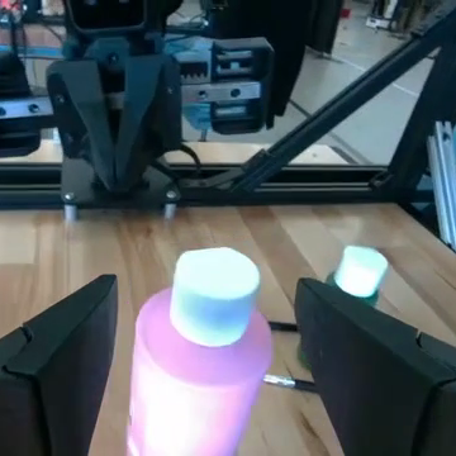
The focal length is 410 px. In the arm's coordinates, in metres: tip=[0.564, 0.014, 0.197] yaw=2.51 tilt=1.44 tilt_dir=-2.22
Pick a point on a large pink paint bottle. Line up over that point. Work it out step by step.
Large pink paint bottle: pixel (195, 348)
Spot straight below the gripper: (198, 396)
Offset right in the picture ≈ -0.001 m
Offset up in the picture ≈ 0.012 m
Picture right, in the arm's axes = (cos(yaw), sin(yaw)) = (cos(2.51), sin(2.51)) = (-0.807, 0.590)
Picture up, in the arm's axes = (-sin(yaw), cos(yaw)) = (-0.590, -0.807)
Move = offset right × picture right + offset up × picture up = -0.001 × (-0.807, 0.590) + 0.012 × (-0.590, -0.807) = (-0.006, -0.010) m
Goal = tip + move = (0.564, 0.014) + (-0.006, -0.010) = (0.558, 0.004) m
Distance to move = √((-0.006)² + (-0.010)²) = 0.012 m
Already lined up (within 0.02 m)? 0.012 < 0.02, so yes
